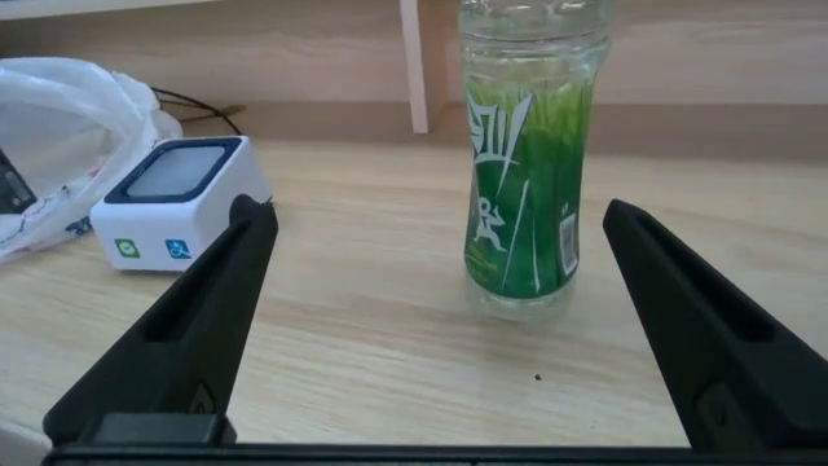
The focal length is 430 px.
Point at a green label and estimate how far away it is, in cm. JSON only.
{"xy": [528, 155], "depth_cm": 20.3}
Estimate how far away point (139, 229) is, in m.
0.320
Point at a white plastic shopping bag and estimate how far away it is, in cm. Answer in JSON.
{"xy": [58, 143], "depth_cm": 53.5}
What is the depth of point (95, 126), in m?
0.541
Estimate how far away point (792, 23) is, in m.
0.405
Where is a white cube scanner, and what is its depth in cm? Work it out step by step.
Pixel: (172, 201)
Endpoints: (108, 259), (250, 142)
Size in the image = √((250 − 108)² + (259 − 142)²) = 184 px
Real size ≈ 14.7 cm
Distance from the camera = focal length × real size / size in the image = 430 × 14.7 / 184 = 34.4 cm
